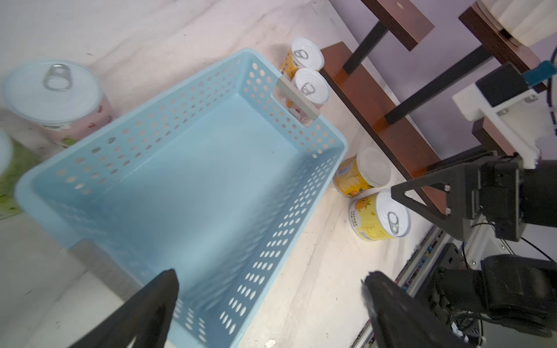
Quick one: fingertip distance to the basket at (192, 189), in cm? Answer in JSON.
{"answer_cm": 21.0}

